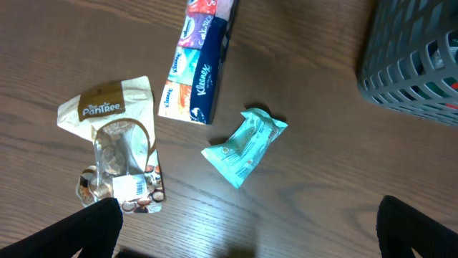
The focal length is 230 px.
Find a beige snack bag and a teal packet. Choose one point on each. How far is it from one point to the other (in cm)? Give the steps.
Beige snack bag: at (107, 115), depth ≈ 35.6 cm
Teal packet: at (236, 156), depth ≈ 34.5 cm
Gap across the image ≈ 20.7 cm
Depth gap = 35.6 - 34.5 = 1.1 cm
Straight-line distance = sqrt(gap across the image^2 + depth gap^2) = sqrt(20.7^2 + 1.1^2) = 20.7 cm
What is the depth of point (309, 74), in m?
0.386
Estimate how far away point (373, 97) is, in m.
0.338
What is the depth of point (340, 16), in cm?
38.6
